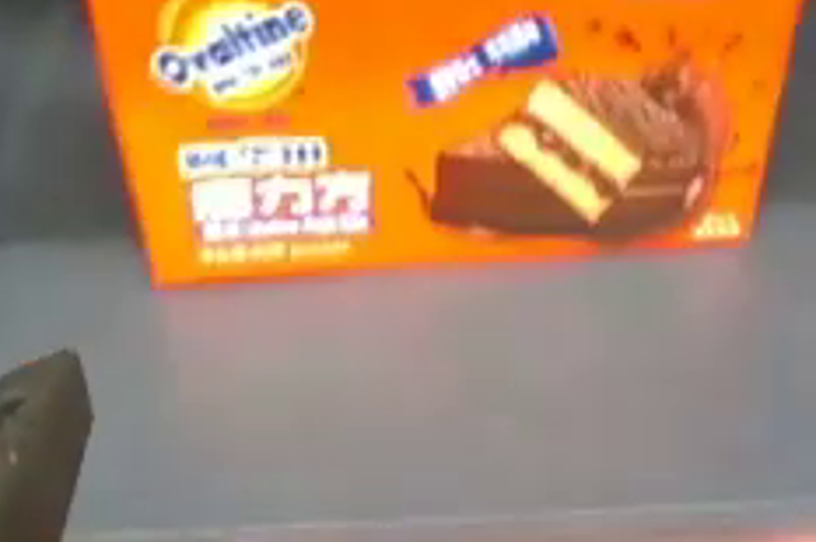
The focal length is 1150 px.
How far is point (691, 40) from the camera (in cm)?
27.8
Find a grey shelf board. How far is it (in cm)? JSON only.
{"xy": [705, 393], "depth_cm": 28.4}
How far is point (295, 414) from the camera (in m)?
0.282
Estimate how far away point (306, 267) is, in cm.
31.7
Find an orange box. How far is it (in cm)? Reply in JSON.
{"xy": [446, 61], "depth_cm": 27.7}
